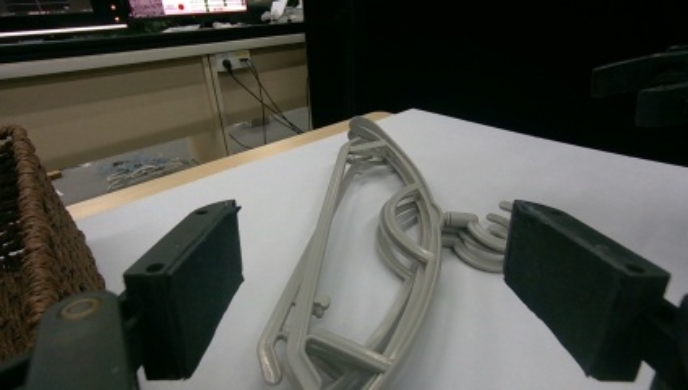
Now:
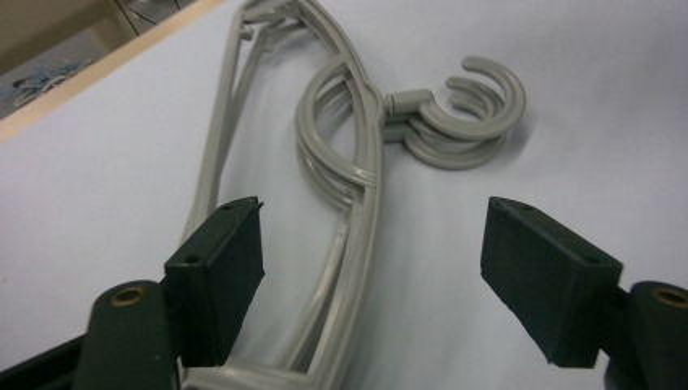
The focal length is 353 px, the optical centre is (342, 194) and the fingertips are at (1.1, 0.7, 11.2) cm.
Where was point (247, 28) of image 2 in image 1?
[350, 156]
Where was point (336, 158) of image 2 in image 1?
[408, 240]
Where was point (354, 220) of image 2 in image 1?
[417, 282]
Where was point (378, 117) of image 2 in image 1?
[439, 224]
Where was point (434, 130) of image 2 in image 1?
[476, 241]
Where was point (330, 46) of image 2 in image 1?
[406, 178]
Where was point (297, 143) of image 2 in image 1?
[378, 229]
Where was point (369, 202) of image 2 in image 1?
[430, 271]
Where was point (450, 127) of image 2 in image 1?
[488, 240]
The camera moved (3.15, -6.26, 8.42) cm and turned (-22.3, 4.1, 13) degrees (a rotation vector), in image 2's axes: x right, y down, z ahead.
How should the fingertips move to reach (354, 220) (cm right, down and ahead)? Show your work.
In image 1: (417, 282)
Lens distortion: small
Without the rotation = (417, 282) rotated by (22.3, -4.1, -13) degrees = (392, 128)
Parallax in y = 128 − 220 = -92 px
Pixels from centre = 128 − 194 = -66 px
Depth = (focal length × move down − pixels from centre × move ahead) / parallax = (353 × (-6.26) − (-66) × 8.42) / (-92) = (-2209.78 − (-555.72)) / (-92) = -1654.06 / (-92) = 18.0 cm
Right of the camera = (x − centre x) × depth / focal length = (354 − 342) × 18.0 / 353 = 0.6 cm
Down from the camera = (y − centre y) × depth / focal length = (220 − 194) × 18.0 / 353 = 1.3 cm
Offset = (right, down, depth) − fingertips = (0.6, 1.3, 18.0) − (1.1, 0.7, 11.2) = (-0.5, 0.6, 6.8) cm
Between the fingers? no
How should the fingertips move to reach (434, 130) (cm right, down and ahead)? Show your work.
In image 1: (476, 241)
Lens distortion: small
Without the rotation = (476, 241) rotated by (22.3, -4.1, -13) degrees = (444, 73)
Parallax in y = 73 − 130 = -57 px
Pixels from centre = 73 − 194 = -121 px
Depth = (focal length × move down − pixels from centre × move ahead) / parallax = (353 × (-6.26) − (-121) × 8.42) / (-57) = (-2209.78 − (-1018.82)) / (-57) = -1190.96 / (-57) = 20.9 cm
Right of the camera = (x − centre x) × depth / focal length = (434 − 342) × 20.9 / 353 = 5.4 cm
Down from the camera = (y − centre y) × depth / focal length = (130 − 194) × 20.9 / 353 = -3.8 cm
Offset = (right, down, depth) − fingertips = (5.4, -3.8, 20.9) − (1.1, 0.7, 11.2) = (4.3, -4.5, 9.7) cm
Between the fingers? no
